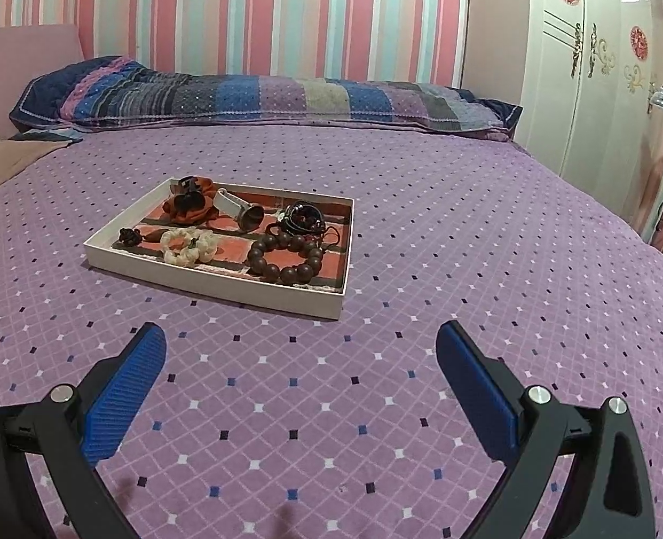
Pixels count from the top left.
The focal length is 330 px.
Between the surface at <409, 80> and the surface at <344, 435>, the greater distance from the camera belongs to the surface at <409, 80>.
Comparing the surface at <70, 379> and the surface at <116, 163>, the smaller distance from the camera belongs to the surface at <70, 379>.
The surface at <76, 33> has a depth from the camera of 1.071 m.
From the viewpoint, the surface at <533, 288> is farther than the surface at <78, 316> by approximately 0.141 m.
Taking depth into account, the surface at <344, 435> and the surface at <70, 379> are 0.242 m apart.
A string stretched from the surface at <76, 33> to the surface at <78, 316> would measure 1.956 m.
